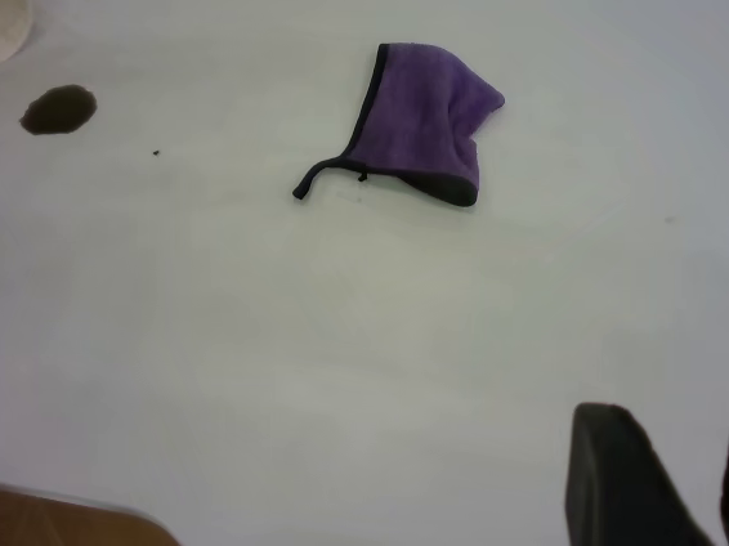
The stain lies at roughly 22.9 inches from the camera.
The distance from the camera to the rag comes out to 22.4 inches.
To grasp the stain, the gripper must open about 2.0 inches.
